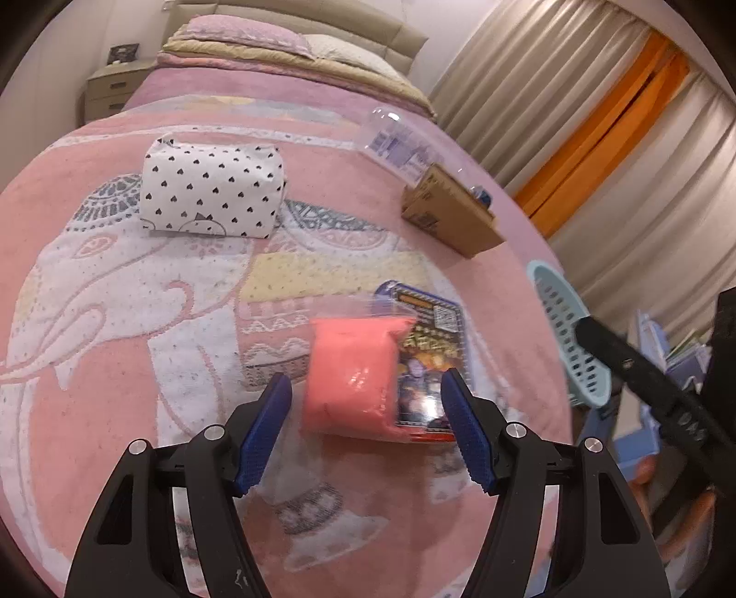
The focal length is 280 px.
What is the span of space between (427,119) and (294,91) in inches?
40.51

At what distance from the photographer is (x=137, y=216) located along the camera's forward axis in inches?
4.74

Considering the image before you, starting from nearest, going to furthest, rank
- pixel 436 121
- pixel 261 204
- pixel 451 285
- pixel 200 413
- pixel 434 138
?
1. pixel 200 413
2. pixel 261 204
3. pixel 451 285
4. pixel 434 138
5. pixel 436 121

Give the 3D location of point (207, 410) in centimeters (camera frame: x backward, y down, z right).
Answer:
(-9.9, 4.4, -6.8)

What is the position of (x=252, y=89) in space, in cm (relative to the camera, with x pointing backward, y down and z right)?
(-73.4, -77.4, -41.9)

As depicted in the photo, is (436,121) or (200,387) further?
(436,121)

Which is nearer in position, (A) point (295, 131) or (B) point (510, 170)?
(A) point (295, 131)

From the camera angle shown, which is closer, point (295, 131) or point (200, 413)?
point (200, 413)

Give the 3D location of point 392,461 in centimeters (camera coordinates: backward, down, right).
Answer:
(-12.7, 7.8, 1.1)

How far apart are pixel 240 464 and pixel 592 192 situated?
2.073 meters

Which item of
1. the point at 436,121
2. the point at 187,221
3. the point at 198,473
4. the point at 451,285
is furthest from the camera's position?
the point at 436,121

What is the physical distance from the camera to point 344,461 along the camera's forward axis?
0.385 ft

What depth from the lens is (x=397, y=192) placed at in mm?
257

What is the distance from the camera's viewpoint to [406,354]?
0.139 metres

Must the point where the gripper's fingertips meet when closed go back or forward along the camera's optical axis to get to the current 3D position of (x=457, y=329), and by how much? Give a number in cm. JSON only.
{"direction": "forward", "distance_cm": 3.8}

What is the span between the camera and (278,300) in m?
0.143

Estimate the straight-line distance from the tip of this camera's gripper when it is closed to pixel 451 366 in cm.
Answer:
5.0

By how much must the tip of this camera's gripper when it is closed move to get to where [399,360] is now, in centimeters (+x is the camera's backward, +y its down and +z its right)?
(-0.5, -0.8, 1.5)

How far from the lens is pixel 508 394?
0.188 m

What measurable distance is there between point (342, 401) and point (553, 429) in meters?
0.207

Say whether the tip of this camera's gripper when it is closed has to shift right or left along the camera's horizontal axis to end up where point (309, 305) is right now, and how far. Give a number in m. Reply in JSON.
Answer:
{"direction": "left", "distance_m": 0.032}

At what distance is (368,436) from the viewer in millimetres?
108

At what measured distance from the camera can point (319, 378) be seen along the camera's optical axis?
10.9 centimetres

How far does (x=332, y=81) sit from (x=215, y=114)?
1.332 metres

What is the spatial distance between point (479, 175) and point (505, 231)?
47.1 centimetres

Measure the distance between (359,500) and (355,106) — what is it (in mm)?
1356

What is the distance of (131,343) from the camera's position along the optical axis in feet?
0.307
